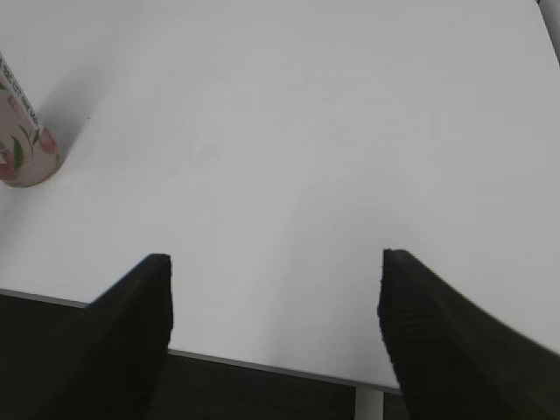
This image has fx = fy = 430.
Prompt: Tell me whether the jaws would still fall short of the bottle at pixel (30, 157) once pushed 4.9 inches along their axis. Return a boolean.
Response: True

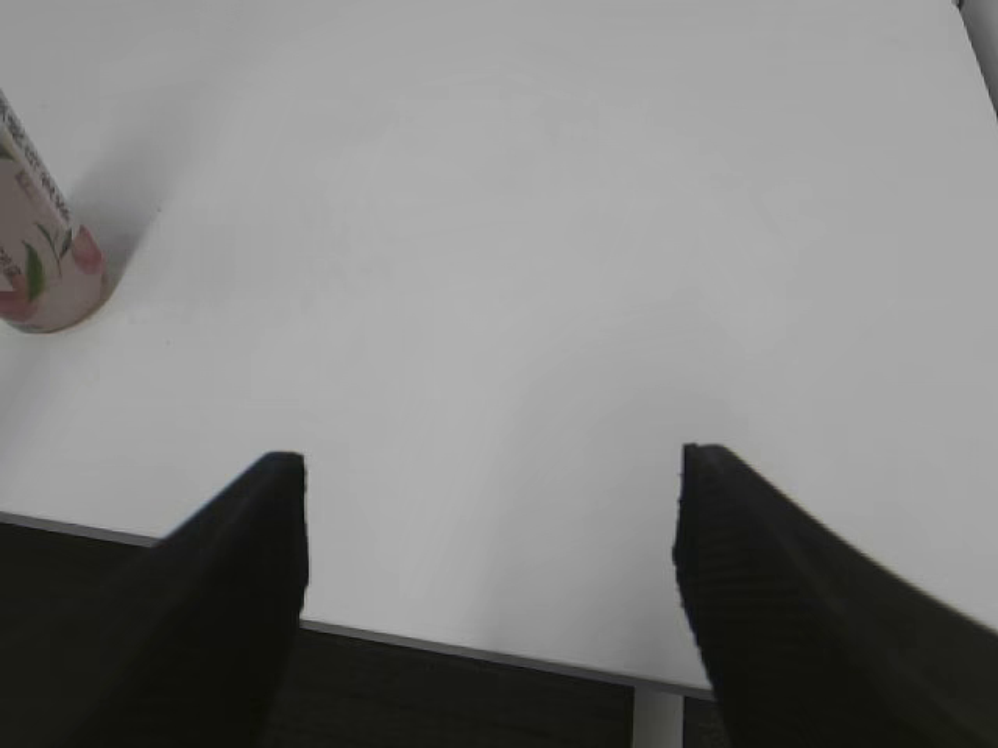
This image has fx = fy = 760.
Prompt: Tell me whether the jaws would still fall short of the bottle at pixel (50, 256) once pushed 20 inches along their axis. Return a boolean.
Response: False

